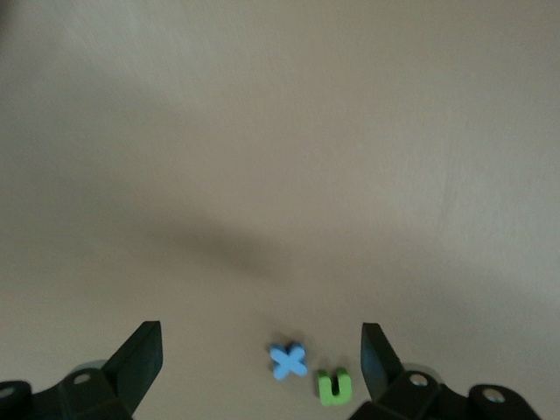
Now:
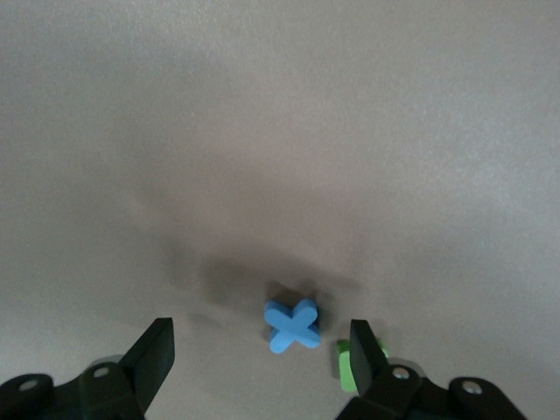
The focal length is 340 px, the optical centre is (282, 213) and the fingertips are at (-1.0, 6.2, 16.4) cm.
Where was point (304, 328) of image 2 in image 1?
[296, 362]
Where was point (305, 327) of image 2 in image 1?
[297, 361]
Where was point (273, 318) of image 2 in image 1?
[276, 355]
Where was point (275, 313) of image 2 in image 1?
[277, 352]
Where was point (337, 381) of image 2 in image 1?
[318, 398]
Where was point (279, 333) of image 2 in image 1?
[280, 366]
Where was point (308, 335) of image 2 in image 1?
[299, 367]
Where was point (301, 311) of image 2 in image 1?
[294, 351]
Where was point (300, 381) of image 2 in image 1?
[293, 399]
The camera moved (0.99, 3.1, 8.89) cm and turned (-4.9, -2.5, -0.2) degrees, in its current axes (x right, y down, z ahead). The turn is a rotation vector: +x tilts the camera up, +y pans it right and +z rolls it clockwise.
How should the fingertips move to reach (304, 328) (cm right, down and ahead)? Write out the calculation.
Match in image 1: (296, 362)
Lens distortion: small
With the camera's turn undone = (296, 362) rotated by (4.9, 2.5, 0.2) degrees = (310, 329)
Parallax in x = 310 - 304 = 6 px, too small to triangulate
Estimated depth ≈ 15.7 cm
Right of the camera = (x - centre x) · depth / focal length = (304 - 282) · 15.7 / 340 = 1.0 cm
Down from the camera = (y - centre y) · depth / focal length = (328 - 213) · 15.7 / 340 = 5.3 cm
Offset = (right, down, depth) - fingertips = (1.0, 5.3, 15.7) - (-1.0, 6.2, 16.4) = (2.0, -0.9, -0.7) cm
Would closing now pinch that exact spot? maybe
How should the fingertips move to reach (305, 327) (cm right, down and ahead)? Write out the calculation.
Match in image 1: (297, 361)
Lens distortion: small
With the camera's turn undone = (297, 361) rotated by (4.9, 2.5, 0.2) degrees = (311, 328)
Parallax in x = 311 - 305 = 6 px, too small to triangulate
Estimated depth ≈ 15.7 cm
Right of the camera = (x - centre x) · depth / focal length = (305 - 282) · 15.7 / 340 = 1.1 cm
Down from the camera = (y - centre y) · depth / focal length = (327 - 213) · 15.7 / 340 = 5.3 cm
Offset = (right, down, depth) - fingertips = (1.1, 5.3, 15.7) - (-1.0, 6.2, 16.4) = (2.1, -0.9, -0.7) cm
Would closing now pinch that exact spot? maybe
